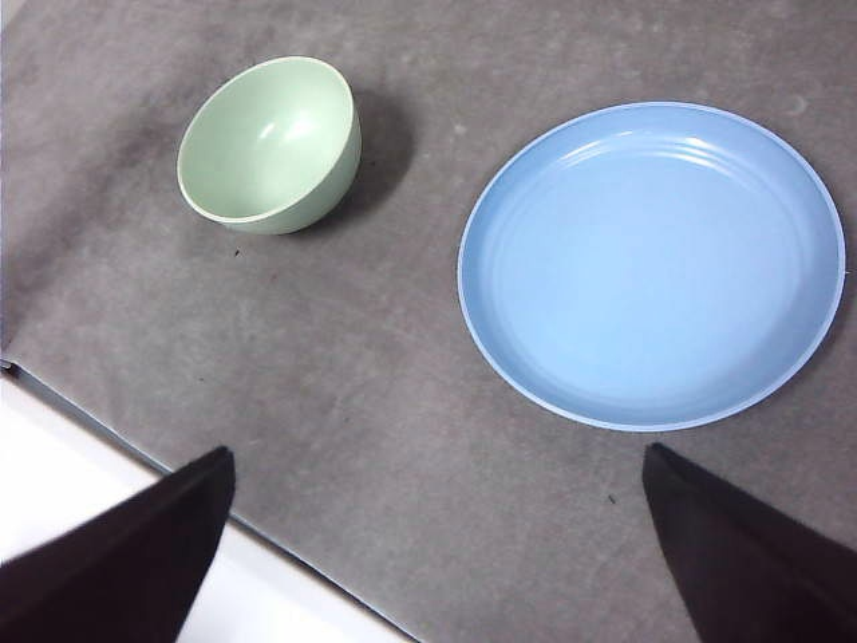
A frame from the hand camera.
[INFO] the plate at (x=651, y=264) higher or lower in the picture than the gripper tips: higher
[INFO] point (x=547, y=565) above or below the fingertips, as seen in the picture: below
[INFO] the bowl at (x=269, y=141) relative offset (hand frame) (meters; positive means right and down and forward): (-0.131, -0.031, 0.383)
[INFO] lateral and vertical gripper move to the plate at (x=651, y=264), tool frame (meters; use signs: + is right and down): (0.122, 0.025)
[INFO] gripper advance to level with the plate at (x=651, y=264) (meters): 0.232
